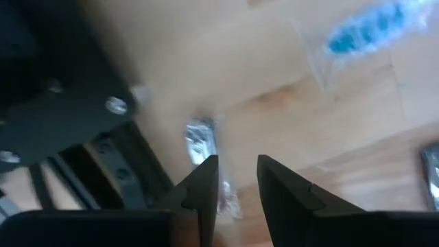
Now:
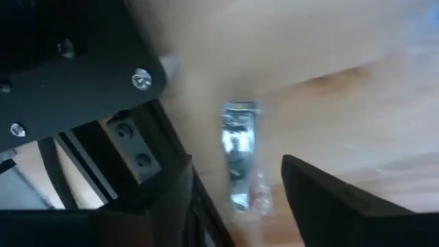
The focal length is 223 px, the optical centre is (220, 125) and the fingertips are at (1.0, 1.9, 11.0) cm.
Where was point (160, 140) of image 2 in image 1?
[136, 156]
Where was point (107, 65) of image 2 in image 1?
[87, 97]
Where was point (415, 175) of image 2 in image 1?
[352, 168]
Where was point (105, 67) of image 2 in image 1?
[86, 98]
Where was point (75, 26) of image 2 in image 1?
[59, 68]
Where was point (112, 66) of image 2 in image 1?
[91, 98]
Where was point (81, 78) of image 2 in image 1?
[65, 108]
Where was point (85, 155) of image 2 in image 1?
[73, 176]
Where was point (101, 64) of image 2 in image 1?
[82, 96]
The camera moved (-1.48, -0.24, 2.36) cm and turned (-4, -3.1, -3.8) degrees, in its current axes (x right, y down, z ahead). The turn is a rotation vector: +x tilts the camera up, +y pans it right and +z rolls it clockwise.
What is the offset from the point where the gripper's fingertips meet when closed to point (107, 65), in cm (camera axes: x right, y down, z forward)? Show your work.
Same point in image 1: (87, 97)
Lens distortion: small
With the camera's turn undone = (87, 97) rotated by (4, 3.1, 3.8) degrees = (104, 74)
Parallax in y = 74 - 65 = 9 px, too small to triangulate
Depth ≈ 10.6 cm
Right of the camera = (x - centre x) * depth / focal length = (107 - 220) * 10.6 / 223 = -5.4 cm
Down from the camera = (y - centre y) * depth / focal length = (65 - 125) * 10.6 / 223 = -2.9 cm
Offset = (right, down, depth) - fingertips = (-5.4, -2.9, 10.6) - (1.0, 1.9, 11.0) = (-6.4, -4.8, -0.4) cm
Would closing now pinch that exact spot? no
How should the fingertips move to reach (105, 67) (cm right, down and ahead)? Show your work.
Same point in image 1: (86, 98)
Lens distortion: small
With the camera's turn undone = (86, 98) rotated by (4, 3.1, 3.8) degrees = (103, 75)
Parallax in y = 75 - 67 = 8 px, too small to triangulate
Depth ≈ 10.7 cm
Right of the camera = (x - centre x) * depth / focal length = (105 - 220) * 10.7 / 223 = -5.5 cm
Down from the camera = (y - centre y) * depth / focal length = (67 - 125) * 10.7 / 223 = -2.8 cm
Offset = (right, down, depth) - fingertips = (-5.5, -2.8, 10.7) - (1.0, 1.9, 11.0) = (-6.5, -4.7, -0.3) cm
Would closing now pinch that exact spot? no
